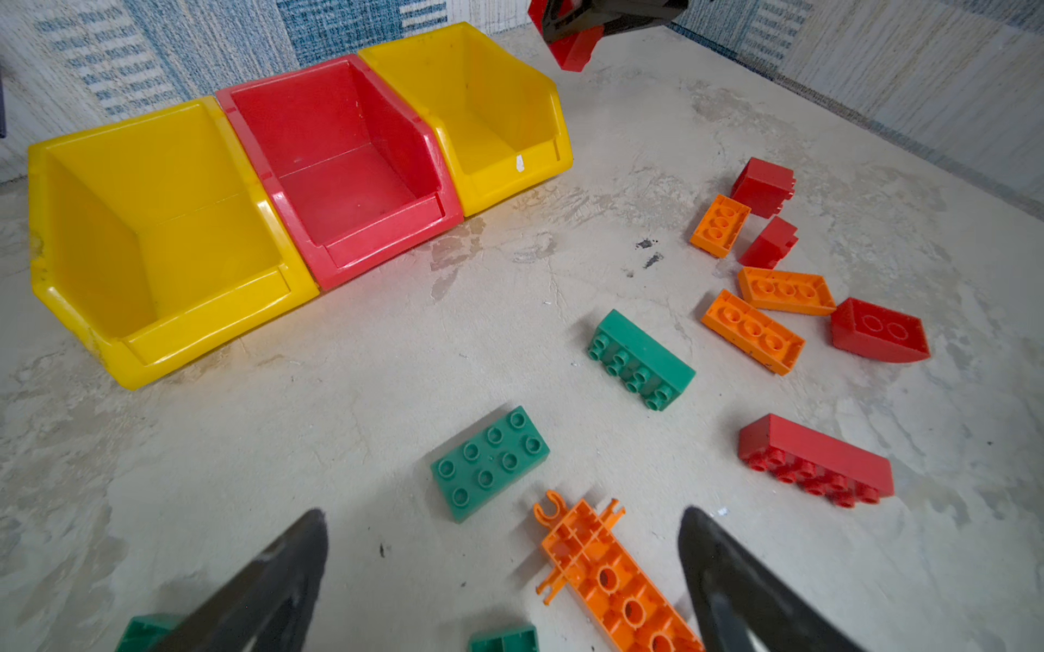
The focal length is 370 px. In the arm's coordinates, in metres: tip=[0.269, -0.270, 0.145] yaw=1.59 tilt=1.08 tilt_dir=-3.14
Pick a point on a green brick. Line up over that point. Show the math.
Green brick: at (498, 456)
Where the gripper would land: (492, 559)
Error right in the picture ≈ 0.003 m
Error up in the picture ≈ 0.046 m
Picture right, in the arm's axes = (cos(yaw), sin(yaw)) = (cos(1.59), sin(1.59)) = (-0.019, 1.000)
Picture up, in the arm's axes = (-sin(yaw), cos(yaw)) = (-1.000, -0.019)
Move = error right × picture right + error up × picture up = 0.003 × (-0.019, 1.000) + 0.046 × (-1.000, -0.019) = (-0.046, 0.002) m
New position = tip + move = (0.269, -0.270) + (-0.046, 0.002) = (0.223, -0.268) m
Distance to move = √((-0.046)² + 0.002²) = 0.046 m
Already lined up (within 0.02 m)? 0.046 ≥ 0.02, so no
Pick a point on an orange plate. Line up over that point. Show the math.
Orange plate: at (719, 227)
Where the gripper would land: (492, 559)
Error right in the picture ≈ 0.201 m
Error up in the picture ≈ 0.232 m
Picture right, in the arm's axes = (cos(yaw), sin(yaw)) = (cos(1.59), sin(1.59)) = (-0.019, 1.000)
Picture up, in the arm's axes = (-sin(yaw), cos(yaw)) = (-1.000, -0.019)
Move = error right × picture right + error up × picture up = 0.201 × (-0.019, 1.000) + 0.232 × (-1.000, -0.019) = (-0.236, 0.197) m
New position = tip + move = (0.269, -0.270) + (-0.236, 0.197) = (0.033, -0.073) m
Distance to move = √((-0.236)² + 0.197²) = 0.307 m
Already lined up (within 0.02 m)? 0.307 ≥ 0.02, so no
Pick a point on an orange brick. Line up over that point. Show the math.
Orange brick: at (734, 318)
Where the gripper would land: (492, 559)
Error right in the picture ≈ 0.184 m
Error up in the picture ≈ 0.143 m
Picture right, in the arm's axes = (cos(yaw), sin(yaw)) = (cos(1.59), sin(1.59)) = (-0.019, 1.000)
Picture up, in the arm's axes = (-sin(yaw), cos(yaw)) = (-1.000, -0.019)
Move = error right × picture right + error up × picture up = 0.184 × (-0.019, 1.000) + 0.143 × (-1.000, -0.019) = (-0.146, 0.181) m
New position = tip + move = (0.269, -0.270) + (-0.146, 0.181) = (0.123, -0.089) m
Distance to move = √((-0.146)² + 0.181²) = 0.233 m
Already lined up (within 0.02 m)? 0.233 ≥ 0.02, so no
